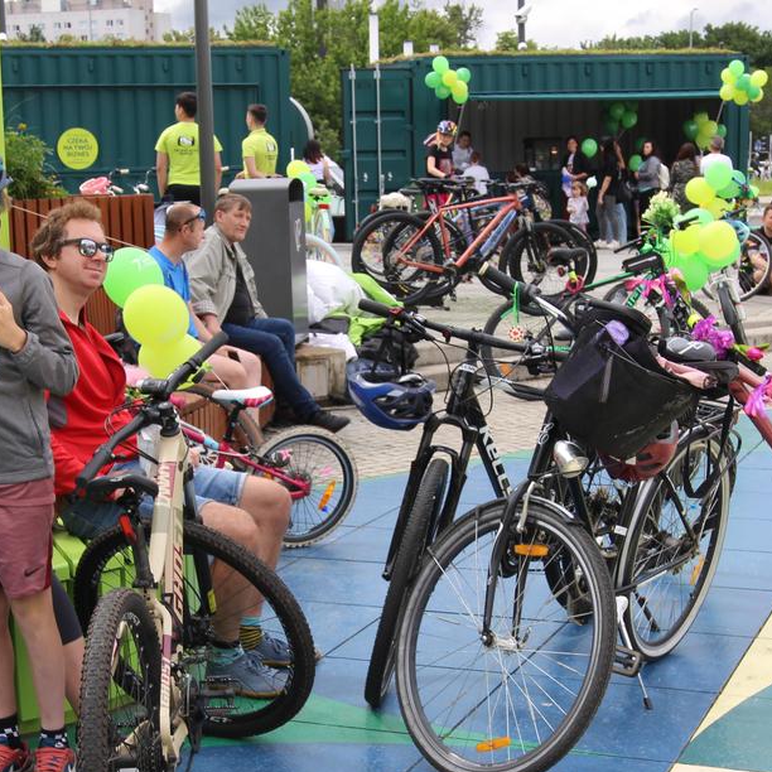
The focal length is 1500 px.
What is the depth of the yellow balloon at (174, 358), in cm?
446.5
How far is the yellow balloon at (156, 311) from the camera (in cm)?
432.8
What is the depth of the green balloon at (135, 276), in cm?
531.2
